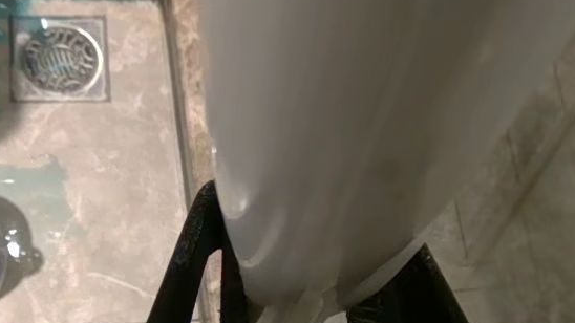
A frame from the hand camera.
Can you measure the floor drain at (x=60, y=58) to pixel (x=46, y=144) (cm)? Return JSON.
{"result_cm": 10.1}
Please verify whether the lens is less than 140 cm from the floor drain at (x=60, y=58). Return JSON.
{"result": true}
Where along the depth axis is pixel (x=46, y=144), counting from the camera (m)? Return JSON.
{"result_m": 0.677}
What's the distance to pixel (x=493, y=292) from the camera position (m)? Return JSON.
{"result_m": 0.728}
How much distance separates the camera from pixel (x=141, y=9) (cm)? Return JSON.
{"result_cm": 76.9}
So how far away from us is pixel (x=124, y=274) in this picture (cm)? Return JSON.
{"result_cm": 64.6}
